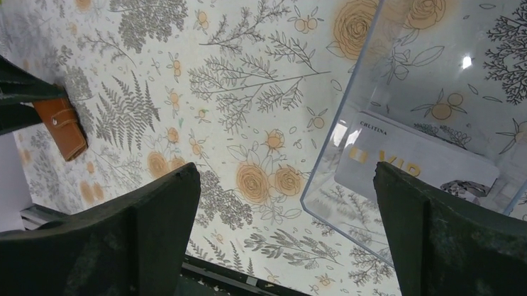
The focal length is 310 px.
### How long do you think the wallet @ [54, 110] is?
[a] 16.7 centimetres [b] 56.0 centimetres [c] 9.1 centimetres [d] 30.6 centimetres
c

### How far does the wallet @ [54, 110] lie from the point of view of this shot?
[a] 20.9 centimetres [b] 45.3 centimetres
b

